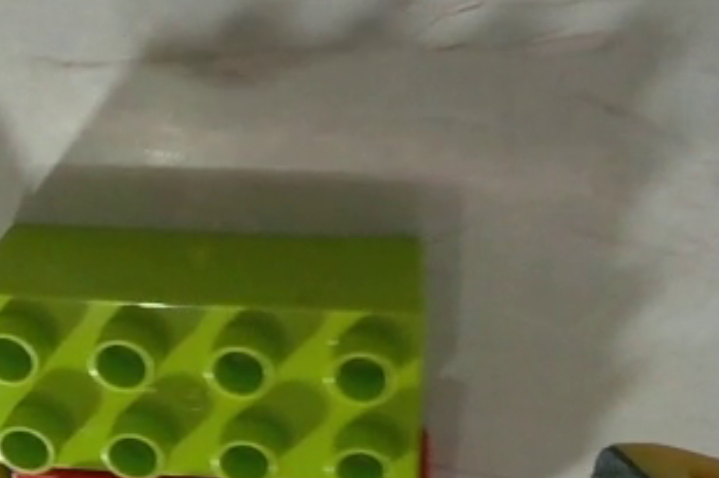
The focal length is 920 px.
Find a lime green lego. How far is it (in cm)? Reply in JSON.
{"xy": [250, 360], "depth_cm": 12.6}
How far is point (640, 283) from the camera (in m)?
0.134
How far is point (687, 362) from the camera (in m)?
0.139
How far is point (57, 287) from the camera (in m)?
0.127
